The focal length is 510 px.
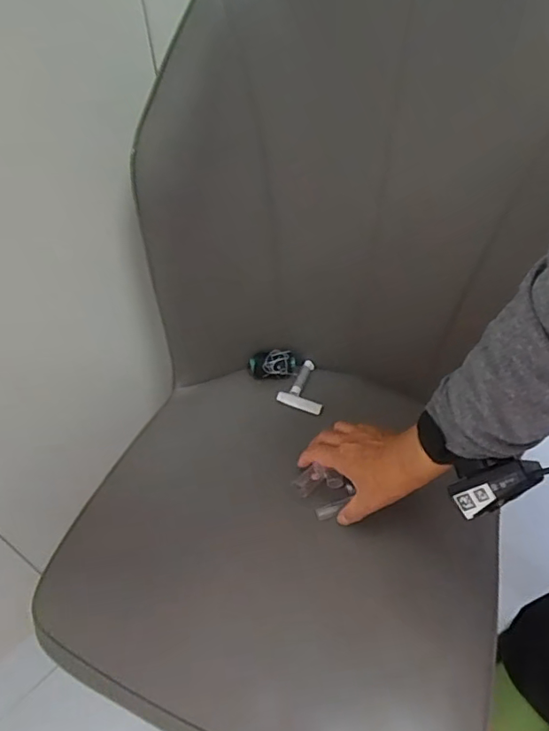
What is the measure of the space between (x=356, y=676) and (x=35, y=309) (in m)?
0.542

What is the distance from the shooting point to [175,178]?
49.6 cm

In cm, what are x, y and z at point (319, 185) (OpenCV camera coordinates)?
(4.5, -18.1, 51.3)

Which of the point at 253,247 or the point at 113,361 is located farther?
the point at 113,361

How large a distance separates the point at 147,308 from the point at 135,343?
0.176ft

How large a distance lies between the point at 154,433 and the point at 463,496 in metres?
0.351

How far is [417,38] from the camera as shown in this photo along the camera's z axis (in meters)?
0.391

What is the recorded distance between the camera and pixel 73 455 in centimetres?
75.5

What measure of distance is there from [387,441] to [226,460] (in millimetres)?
195

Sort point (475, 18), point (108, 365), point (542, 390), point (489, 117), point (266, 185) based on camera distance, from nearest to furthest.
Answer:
point (542, 390), point (475, 18), point (489, 117), point (266, 185), point (108, 365)

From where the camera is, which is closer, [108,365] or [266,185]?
[266,185]

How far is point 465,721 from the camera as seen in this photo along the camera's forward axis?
16.64 inches

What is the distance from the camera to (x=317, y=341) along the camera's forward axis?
0.642 meters

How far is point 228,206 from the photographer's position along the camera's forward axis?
527 millimetres

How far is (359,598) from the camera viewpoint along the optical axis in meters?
0.494

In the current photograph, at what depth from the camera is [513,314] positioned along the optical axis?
32.0 centimetres

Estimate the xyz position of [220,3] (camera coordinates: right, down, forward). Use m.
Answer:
(-0.042, -0.284, 0.400)

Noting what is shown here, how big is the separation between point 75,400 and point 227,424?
0.254 m

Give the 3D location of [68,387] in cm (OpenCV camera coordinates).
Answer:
(-28.7, 3.0, 71.0)

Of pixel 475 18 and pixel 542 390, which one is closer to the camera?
pixel 542 390

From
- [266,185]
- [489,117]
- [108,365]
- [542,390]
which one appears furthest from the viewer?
[108,365]

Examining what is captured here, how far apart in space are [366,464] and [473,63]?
0.355 meters

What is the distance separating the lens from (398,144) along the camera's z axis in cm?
47.4
